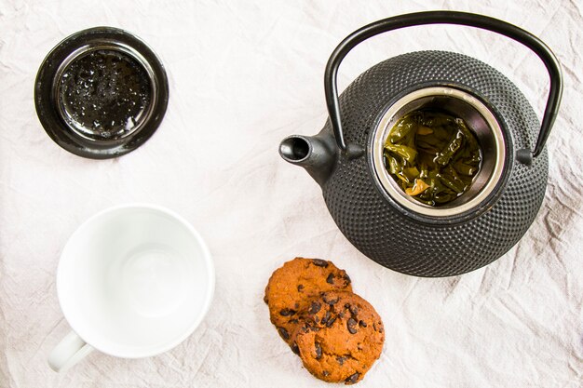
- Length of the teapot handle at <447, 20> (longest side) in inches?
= 5.0
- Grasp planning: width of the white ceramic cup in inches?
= 4.0
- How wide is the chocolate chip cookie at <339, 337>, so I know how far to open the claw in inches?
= 2.3
